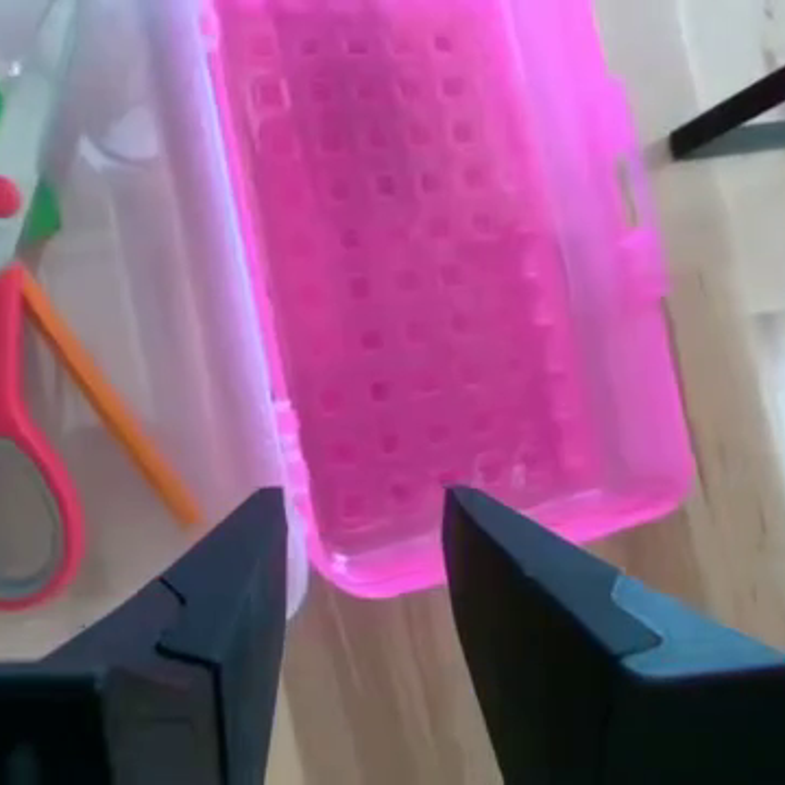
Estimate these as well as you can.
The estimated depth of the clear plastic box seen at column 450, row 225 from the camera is 25 cm.
